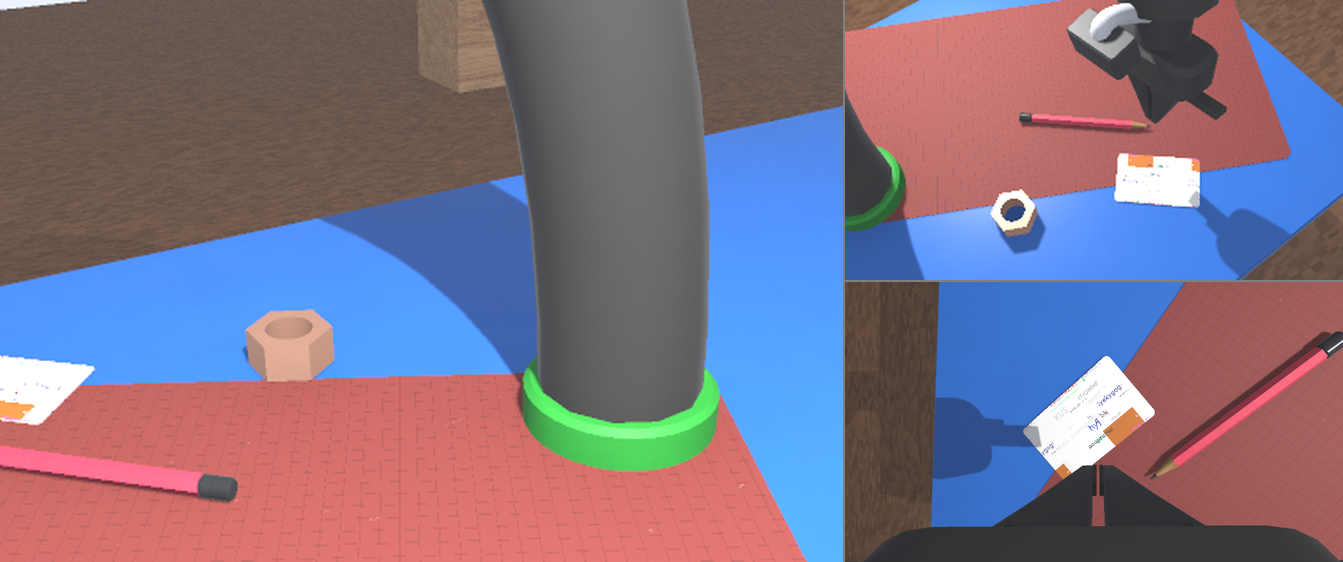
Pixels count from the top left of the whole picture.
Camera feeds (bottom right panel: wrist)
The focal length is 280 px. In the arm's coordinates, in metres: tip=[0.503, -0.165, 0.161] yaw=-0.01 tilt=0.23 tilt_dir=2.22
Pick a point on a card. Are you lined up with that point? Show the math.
Card: pixel (1089, 418)
Going straight down, the gripper lands at: (1115, 431)
Gap right in the picture ~ -0.019 m
Gap up in the picture ~ 0.009 m
Picture right, in the arm's axes = (cos(yaw), sin(yaw)) = (cos(-0.01), sin(-0.01)) = (1.000, -0.010)
Picture up, in the arm's axes = (-sin(yaw), cos(yaw)) = (0.010, 1.000)
Move = gap right * picture right + gap up * picture up = -0.019 * (1.000, -0.010) + 0.009 * (0.010, 1.000) = (-0.019, 0.009) m
Goal = tip + move = (0.503, -0.165) + (-0.019, 0.009) = (0.484, -0.156) m
Length of the move = sqrt((-0.019)**2 + 0.009**2) = 0.021 m
Lined up (within 0.02 m)? 0.021 >= 0.02, so no
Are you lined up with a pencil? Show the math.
Pencil: pixel (1254, 401)
Going straight down, the gripper lands at: (1115, 431)
Gap right in the picture ~ 0.089 m
Gap up in the picture ~ 0.022 m
Picture right, in the arm's axes = (cos(yaw), sin(yaw)) = (cos(-0.01), sin(-0.01)) = (1.000, -0.010)
Picture up, in the arm's axes = (-sin(yaw), cos(yaw)) = (0.010, 1.000)
Move = gap right * picture right + gap up * picture up = 0.089 * (1.000, -0.010) + 0.022 * (0.010, 1.000) = (0.089, 0.021) m
Goal = tip + move = (0.503, -0.165) + (0.089, 0.021) = (0.592, -0.144) m
Length of the move = sqrt(0.089**2 + 0.021**2) = 0.091 m
Lined up (within 0.02 m)? 0.091 >= 0.02, so no
